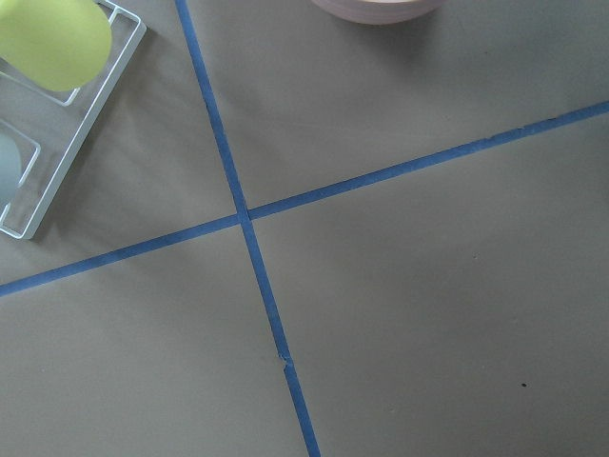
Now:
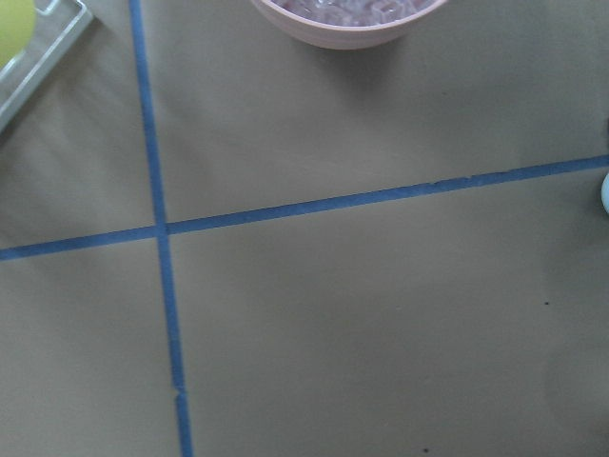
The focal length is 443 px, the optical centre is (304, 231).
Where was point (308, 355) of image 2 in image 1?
[396, 313]
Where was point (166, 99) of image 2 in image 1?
[228, 95]
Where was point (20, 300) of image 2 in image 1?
[124, 300]
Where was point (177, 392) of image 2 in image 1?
[284, 363]
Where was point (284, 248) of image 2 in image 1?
[359, 218]
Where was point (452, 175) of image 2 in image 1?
[505, 127]
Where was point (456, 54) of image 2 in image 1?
[492, 13]
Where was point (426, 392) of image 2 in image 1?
[510, 331]
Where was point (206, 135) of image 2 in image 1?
[270, 123]
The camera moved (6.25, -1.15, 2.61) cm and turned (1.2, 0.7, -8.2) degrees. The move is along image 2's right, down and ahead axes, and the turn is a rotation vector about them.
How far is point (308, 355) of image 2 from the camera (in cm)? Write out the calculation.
In image 1: (396, 313)
Lens distortion: small
Without the rotation = (396, 313) rotated by (-1.2, -0.7, 8.2) degrees = (377, 334)
Shift in x = 377 - 308 = 69 px
Pixels from centre = 377 - 304 = 73 px
Depth = (focal length · move right - pixels from centre · move ahead) / shift = (443 · 6.25 - 73 · 2.61) / 69 = (2768.75 - 190.53) / 69 = 2578.22 / 69 = 37.4 cm
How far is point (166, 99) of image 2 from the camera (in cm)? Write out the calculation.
In image 1: (228, 95)
Lens distortion: small
Without the rotation = (228, 95) rotated by (-1.2, -0.7, 8.2) degrees = (242, 95)
Shift in x = 242 - 166 = 76 px
Pixels from centre = 242 - 304 = -62 px
Depth = (focal length · move right - pixels from centre · move ahead) / shift = (443 · 6.25 - (-62) · 2.61) / 76 = (2768.75 - (-161.82)) / 76 = 2930.57 / 76 = 38.6 cm
